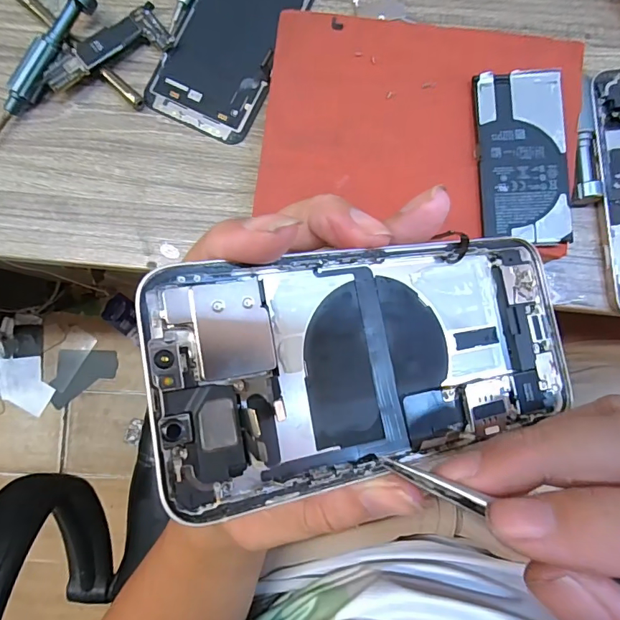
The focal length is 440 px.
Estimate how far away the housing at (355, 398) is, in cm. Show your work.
Edges: (147, 400), (562, 343)
Real span ≈ 13.8 cm
Span in pixels = √((562 − 147)² + (400 − 343)²) = 419 px
Depth = focal length × real span / span in pixels = 440 × 13.8 / 419 = 14.5 cm
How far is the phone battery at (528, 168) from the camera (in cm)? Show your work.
Edges: (524, 70), (536, 246)
Real span ≈ 8.8 cm
Span in pixels = √((536 − 524)² + (246 − 70)²) = 176 px
Depth = focal length × real span / span in pixels = 440 × 8.8 / 176 = 22.0 cm
